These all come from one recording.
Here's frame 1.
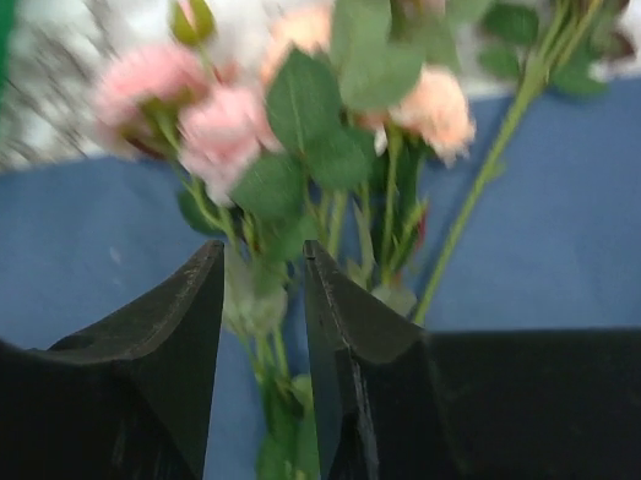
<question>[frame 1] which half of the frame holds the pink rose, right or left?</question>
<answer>left</answer>
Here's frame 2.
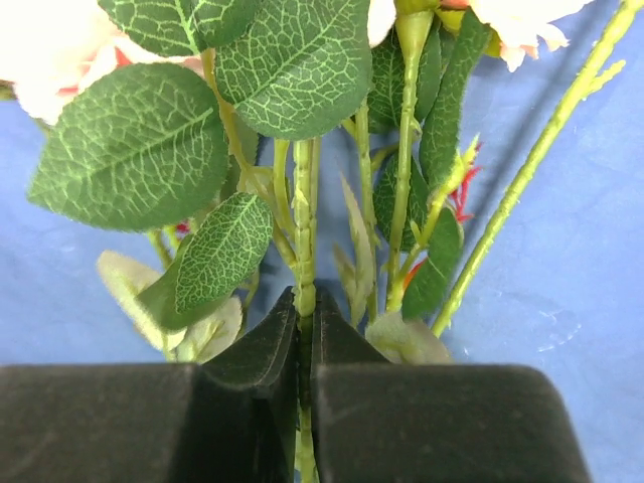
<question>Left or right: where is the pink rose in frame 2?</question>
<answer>left</answer>
